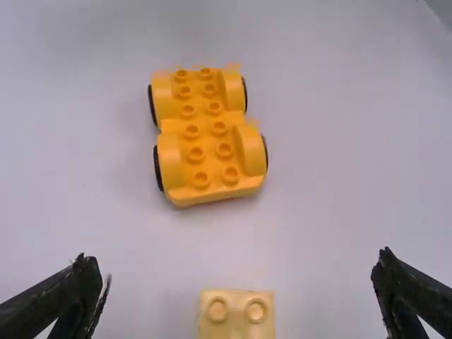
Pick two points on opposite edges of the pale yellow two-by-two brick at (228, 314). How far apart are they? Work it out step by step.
Actual size ≈ 3.1 cm
Opposite edges: (199, 314), (274, 314)
Size in pixels = 274 − 199 = 75 px
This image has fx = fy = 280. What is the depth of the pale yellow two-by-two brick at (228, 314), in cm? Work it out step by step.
Depth = focal length × actual size / size in pixels = 280 × 3.1 / 75 = 11.6 cm
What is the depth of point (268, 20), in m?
0.260
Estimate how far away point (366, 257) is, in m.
0.151
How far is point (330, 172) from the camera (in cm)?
17.7
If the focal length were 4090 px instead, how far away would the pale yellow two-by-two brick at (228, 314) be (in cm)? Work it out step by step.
Depth = focal length × actual size / size in pixels = 4090 × 3.1 / 75 = 169.1 cm
